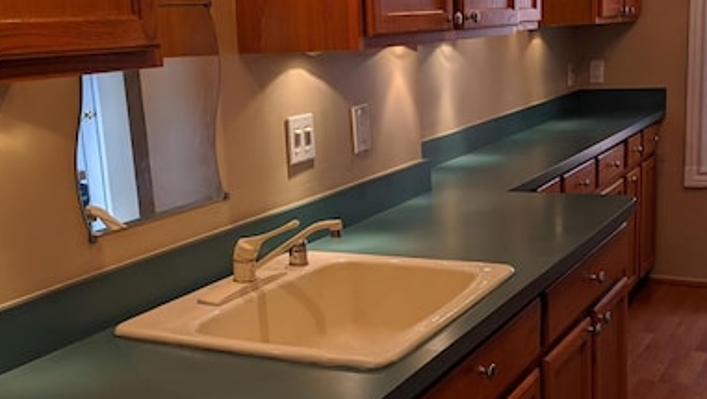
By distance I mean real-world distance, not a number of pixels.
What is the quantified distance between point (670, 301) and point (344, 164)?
108 inches

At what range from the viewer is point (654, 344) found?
3.95 m

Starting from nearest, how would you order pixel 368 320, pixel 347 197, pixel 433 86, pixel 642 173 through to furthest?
pixel 368 320 → pixel 347 197 → pixel 433 86 → pixel 642 173

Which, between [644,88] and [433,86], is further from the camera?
[644,88]

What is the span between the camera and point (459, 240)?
7.11ft

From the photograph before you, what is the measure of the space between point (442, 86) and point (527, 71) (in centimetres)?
106

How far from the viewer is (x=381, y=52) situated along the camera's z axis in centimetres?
264

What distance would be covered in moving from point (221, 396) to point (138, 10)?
0.56m

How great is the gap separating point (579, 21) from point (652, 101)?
35.6 inches

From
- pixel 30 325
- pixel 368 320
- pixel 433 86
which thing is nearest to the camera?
pixel 30 325

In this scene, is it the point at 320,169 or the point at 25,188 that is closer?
the point at 25,188

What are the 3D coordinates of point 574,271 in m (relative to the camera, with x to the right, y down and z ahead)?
(0.51, 0.17, 2.09)

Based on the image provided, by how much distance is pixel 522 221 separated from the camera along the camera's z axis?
2335 mm

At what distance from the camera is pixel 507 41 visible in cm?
400

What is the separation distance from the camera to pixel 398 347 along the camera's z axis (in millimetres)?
1424

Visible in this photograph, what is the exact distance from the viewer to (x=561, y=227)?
2235 millimetres

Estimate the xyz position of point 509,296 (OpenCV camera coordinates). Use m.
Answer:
(0.29, 0.18, 1.70)

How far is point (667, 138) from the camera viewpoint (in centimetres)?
482

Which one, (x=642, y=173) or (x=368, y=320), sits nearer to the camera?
(x=368, y=320)

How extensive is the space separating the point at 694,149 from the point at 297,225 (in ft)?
10.9

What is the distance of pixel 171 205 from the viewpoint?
184cm

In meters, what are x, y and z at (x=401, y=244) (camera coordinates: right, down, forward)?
(0.11, 0.11, 2.16)

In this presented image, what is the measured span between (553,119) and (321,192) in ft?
8.39
